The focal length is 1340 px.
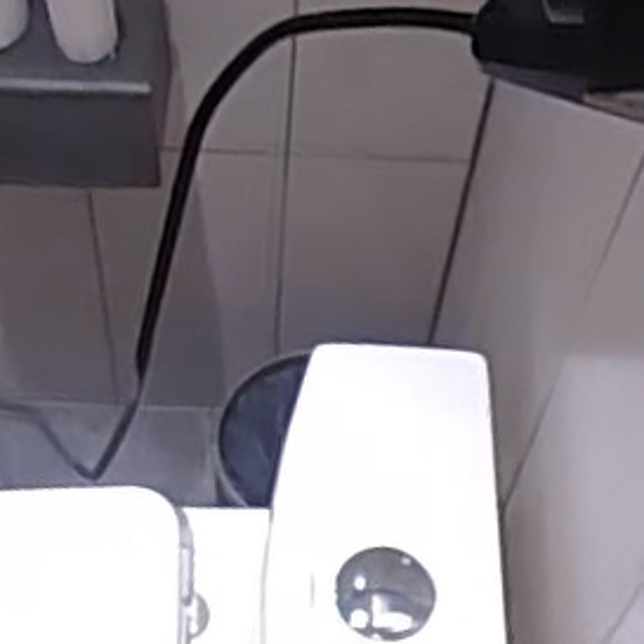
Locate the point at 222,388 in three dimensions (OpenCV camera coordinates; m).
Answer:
(-0.111, 0.073, 1.491)

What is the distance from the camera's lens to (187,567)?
3.698 feet

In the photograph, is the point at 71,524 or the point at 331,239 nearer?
the point at 71,524

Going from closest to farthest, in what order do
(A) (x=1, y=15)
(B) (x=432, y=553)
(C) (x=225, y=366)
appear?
(B) (x=432, y=553) < (A) (x=1, y=15) < (C) (x=225, y=366)

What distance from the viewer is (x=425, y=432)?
92.9 cm

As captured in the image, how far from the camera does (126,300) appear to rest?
4.973 feet

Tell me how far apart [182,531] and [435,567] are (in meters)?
0.33

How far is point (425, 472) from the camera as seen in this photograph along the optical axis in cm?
91.3

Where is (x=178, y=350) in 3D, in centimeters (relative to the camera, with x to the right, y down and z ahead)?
(-15.9, 3.1, 147.3)

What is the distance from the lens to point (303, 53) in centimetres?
117.9

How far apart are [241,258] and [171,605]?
41.4cm

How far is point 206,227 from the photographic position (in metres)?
1.37

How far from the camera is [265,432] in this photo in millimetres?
1418

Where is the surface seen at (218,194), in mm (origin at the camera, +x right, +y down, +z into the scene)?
(-103, -126, 1331)

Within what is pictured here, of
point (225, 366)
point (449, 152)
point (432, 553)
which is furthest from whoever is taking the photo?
point (225, 366)

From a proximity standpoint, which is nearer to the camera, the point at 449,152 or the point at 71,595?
the point at 71,595

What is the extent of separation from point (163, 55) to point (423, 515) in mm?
492

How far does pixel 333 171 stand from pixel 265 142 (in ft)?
0.23

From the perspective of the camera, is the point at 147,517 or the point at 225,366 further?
the point at 225,366

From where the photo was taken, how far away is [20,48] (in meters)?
1.05

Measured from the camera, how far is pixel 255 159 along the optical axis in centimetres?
129.3

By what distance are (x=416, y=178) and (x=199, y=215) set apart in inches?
9.04

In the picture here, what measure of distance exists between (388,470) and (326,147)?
1.420ft
